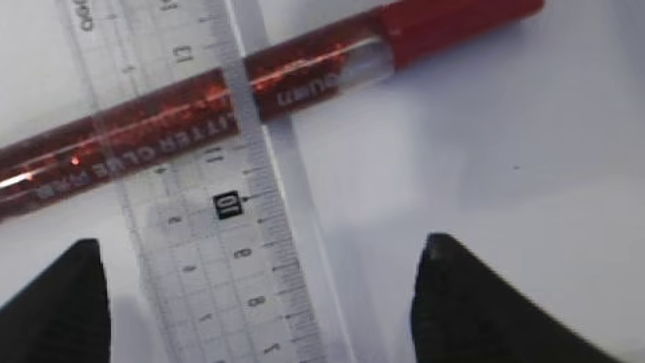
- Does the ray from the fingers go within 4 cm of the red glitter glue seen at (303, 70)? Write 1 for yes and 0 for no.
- 1
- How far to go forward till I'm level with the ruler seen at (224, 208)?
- About 1.1 cm, forward only.
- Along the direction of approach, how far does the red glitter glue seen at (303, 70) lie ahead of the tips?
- Close to 2.0 cm.
